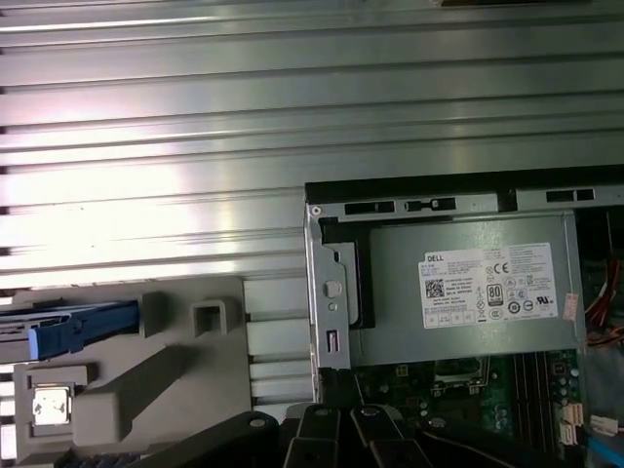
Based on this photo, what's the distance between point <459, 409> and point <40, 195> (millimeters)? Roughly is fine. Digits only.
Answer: 448
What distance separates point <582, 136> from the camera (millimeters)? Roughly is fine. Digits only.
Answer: 389
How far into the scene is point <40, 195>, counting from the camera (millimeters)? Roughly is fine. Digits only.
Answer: 373
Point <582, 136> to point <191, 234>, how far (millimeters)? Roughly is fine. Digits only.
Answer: 406
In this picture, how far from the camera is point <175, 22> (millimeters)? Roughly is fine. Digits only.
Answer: 386
